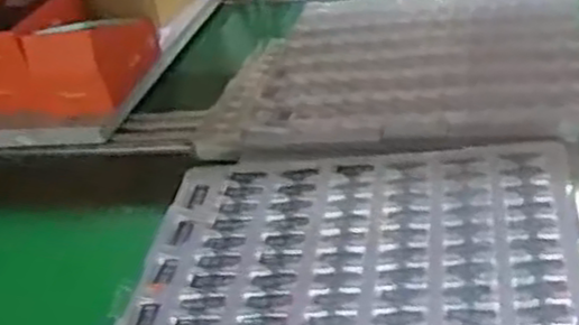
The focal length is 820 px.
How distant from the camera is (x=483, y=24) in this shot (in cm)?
109.5

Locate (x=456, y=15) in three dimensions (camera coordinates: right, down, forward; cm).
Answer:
(23.6, -20.9, 116.6)

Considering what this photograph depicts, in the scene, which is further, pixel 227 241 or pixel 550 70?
pixel 550 70

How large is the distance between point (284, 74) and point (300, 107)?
75mm

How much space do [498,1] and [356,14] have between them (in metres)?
0.213

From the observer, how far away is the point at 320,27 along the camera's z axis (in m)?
1.237

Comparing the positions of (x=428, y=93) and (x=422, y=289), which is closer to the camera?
(x=422, y=289)

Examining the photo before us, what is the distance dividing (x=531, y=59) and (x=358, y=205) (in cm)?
32.0

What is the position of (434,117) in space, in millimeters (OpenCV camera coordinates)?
(165, -52, 928)

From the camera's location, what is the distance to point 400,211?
77.8 centimetres

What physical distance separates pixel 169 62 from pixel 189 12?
172 millimetres

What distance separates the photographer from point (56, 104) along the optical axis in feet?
3.821

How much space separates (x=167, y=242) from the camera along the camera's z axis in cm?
80.3

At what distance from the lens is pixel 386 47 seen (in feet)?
3.413

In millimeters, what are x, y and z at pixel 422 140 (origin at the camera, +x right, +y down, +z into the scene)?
(148, -25, 911)

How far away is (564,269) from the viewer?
2.153 ft

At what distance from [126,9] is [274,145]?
460 mm

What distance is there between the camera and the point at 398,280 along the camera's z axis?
0.690 m

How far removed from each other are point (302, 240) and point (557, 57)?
15.93 inches

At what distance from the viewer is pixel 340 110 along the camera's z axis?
3.225ft

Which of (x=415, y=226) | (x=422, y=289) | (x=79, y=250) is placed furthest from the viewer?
(x=79, y=250)

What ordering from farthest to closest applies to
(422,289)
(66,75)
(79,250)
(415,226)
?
(79,250)
(66,75)
(415,226)
(422,289)

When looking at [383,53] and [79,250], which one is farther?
[79,250]
